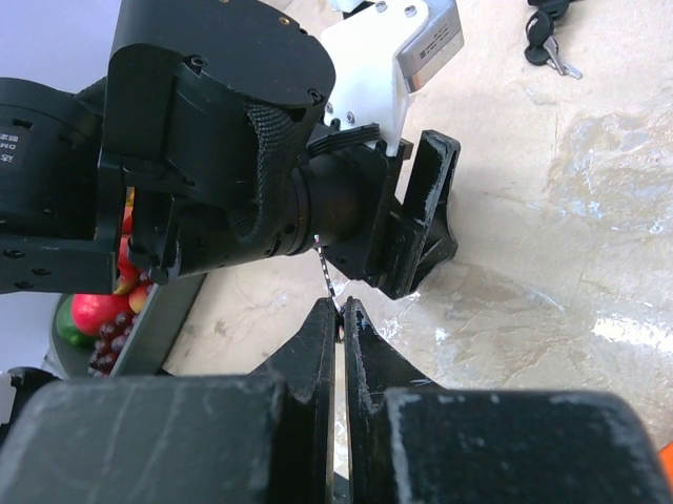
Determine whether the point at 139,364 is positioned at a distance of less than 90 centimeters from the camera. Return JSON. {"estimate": true}
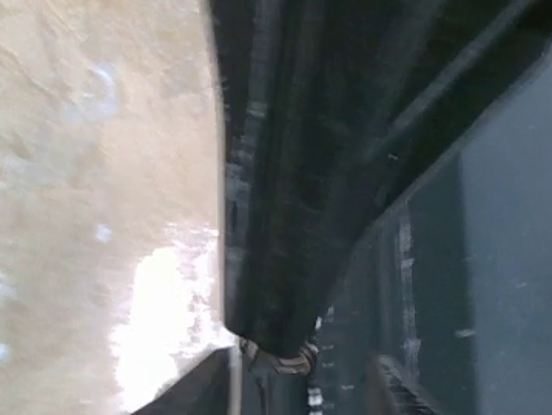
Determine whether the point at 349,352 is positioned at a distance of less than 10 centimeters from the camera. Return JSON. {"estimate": false}
